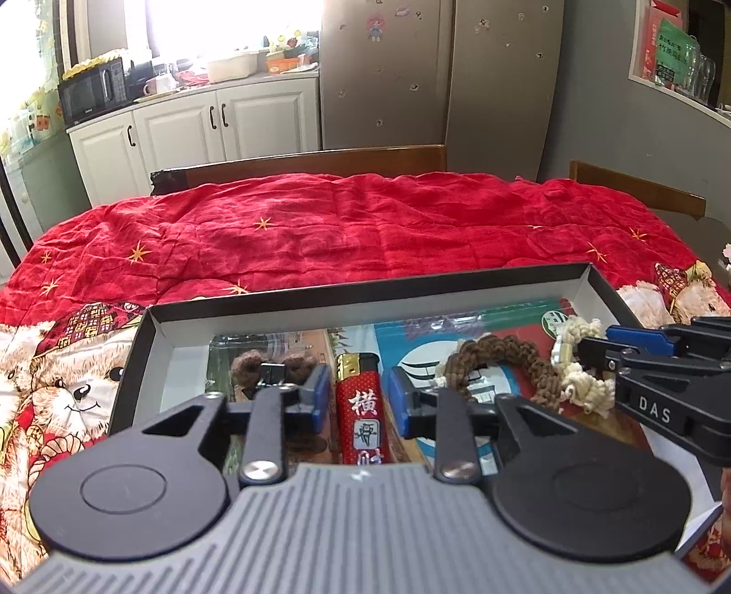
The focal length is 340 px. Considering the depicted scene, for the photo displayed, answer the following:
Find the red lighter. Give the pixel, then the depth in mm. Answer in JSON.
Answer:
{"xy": [363, 414], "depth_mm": 162}

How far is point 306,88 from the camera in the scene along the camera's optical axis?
4.214 feet

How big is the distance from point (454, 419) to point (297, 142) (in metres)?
1.57

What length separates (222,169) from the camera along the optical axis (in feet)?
1.54

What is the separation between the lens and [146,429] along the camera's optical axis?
0.232ft

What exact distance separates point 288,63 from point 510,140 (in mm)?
1048

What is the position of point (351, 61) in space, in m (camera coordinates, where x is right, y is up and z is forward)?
(-0.035, 0.757, 0.944)

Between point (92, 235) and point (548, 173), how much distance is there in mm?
1576

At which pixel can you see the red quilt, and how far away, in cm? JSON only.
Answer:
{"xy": [320, 229], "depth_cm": 30.6}

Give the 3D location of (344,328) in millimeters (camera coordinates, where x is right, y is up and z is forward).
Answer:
(-11, -24, 214)

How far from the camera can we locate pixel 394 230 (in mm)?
307

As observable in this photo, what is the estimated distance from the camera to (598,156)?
3.198ft

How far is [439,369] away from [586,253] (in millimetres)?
228

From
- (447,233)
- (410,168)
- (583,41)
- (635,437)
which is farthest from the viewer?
(583,41)

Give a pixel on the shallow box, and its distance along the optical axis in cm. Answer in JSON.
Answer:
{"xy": [366, 293], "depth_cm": 20.6}

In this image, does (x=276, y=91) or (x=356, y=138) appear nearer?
(x=356, y=138)

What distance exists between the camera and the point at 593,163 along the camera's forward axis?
1.01 metres

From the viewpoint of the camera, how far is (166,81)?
3.993 ft

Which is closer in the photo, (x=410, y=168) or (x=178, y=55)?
(x=410, y=168)

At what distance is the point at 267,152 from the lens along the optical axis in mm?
1458
